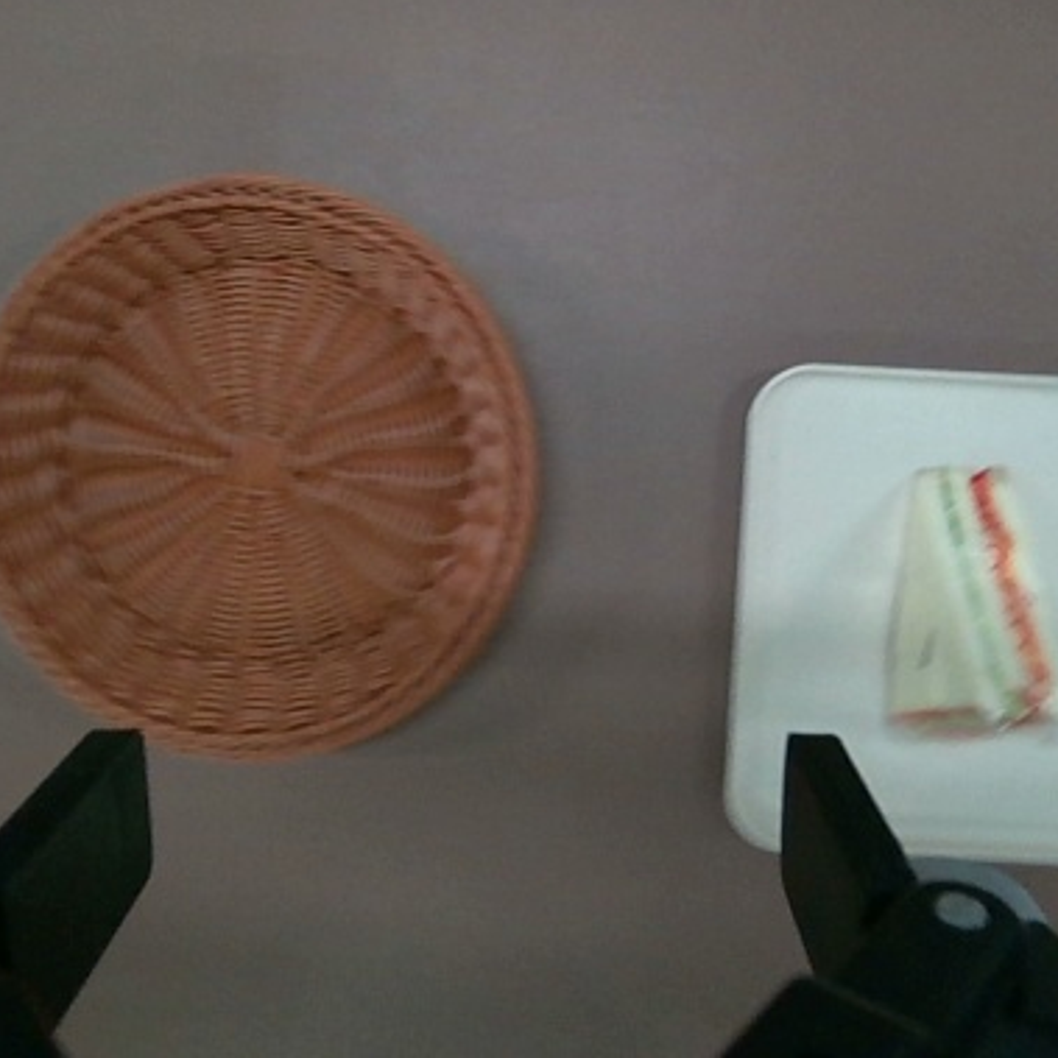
**Question:** Find any basket. Give the pixel, then the depth in cm. Not visible? Then just say "missing".
**Answer:** (247, 470), 57.7 cm

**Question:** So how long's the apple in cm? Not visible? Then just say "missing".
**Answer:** missing

**Question:** How long would the sandwich be if I held it up to a ruler in cm? Not visible? Then just say "missing".
**Answer:** 14.5 cm

